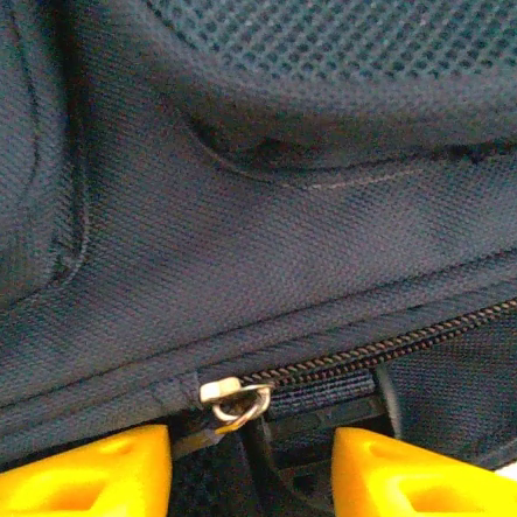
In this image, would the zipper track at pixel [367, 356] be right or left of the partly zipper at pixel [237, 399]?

right

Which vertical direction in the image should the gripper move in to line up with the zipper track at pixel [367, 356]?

up

